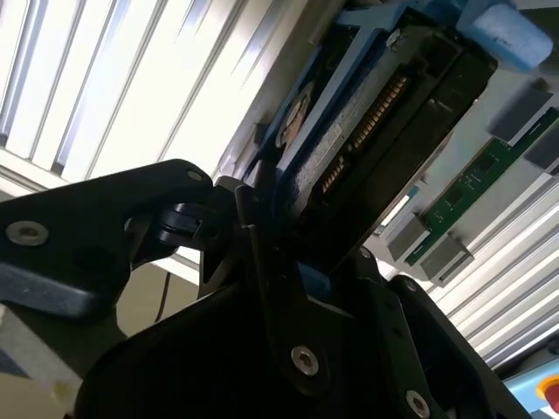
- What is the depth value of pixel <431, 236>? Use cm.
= 25.1
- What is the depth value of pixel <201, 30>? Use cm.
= 21.0
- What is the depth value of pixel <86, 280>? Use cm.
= 6.4
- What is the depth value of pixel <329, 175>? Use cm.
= 10.2
